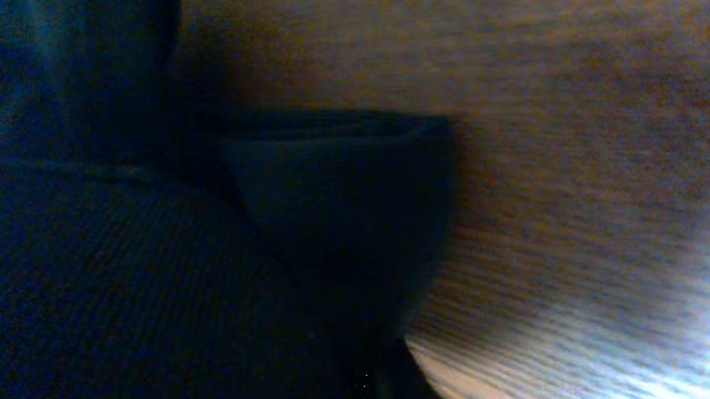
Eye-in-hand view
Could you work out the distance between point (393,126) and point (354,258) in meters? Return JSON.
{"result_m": 0.03}
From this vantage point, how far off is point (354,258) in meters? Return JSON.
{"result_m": 0.08}
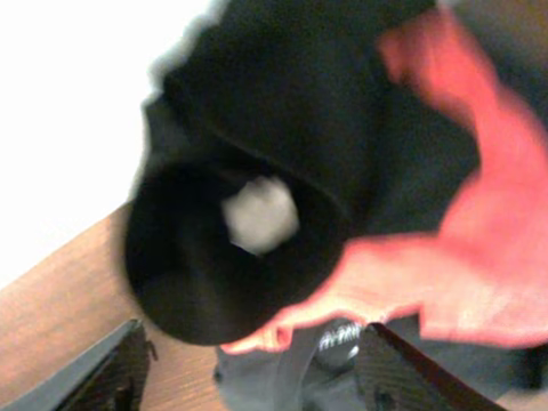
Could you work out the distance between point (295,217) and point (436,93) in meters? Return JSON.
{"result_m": 0.10}
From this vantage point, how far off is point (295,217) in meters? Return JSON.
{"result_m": 0.21}
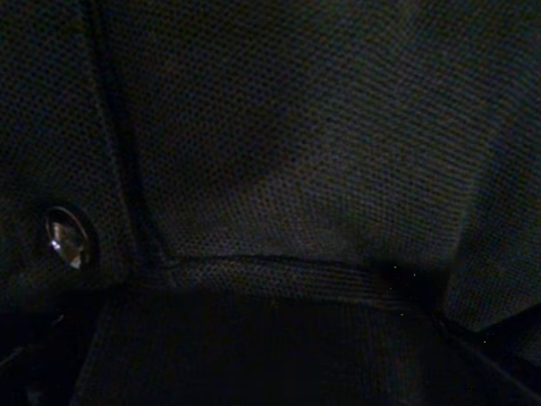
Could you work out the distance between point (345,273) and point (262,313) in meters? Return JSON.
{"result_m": 0.02}
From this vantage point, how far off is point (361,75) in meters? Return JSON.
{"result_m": 0.06}
